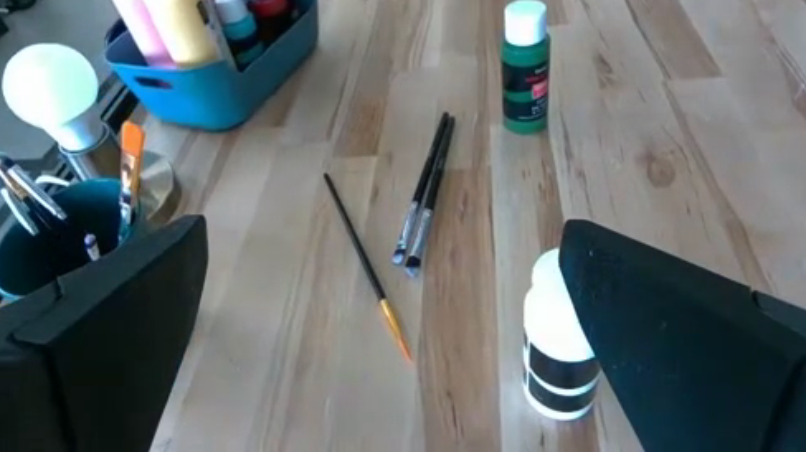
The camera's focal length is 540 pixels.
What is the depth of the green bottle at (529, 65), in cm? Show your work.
True size: about 3.0 cm
Edges: (502, 65), (547, 65)
Size in the image = 547 - 502 = 45 px
Depth = focal length * true size / size in the image = 540 * 3.0 / 45 = 36.0 cm
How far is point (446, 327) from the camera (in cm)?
31.0
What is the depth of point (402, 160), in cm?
42.2
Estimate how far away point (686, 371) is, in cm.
7.4
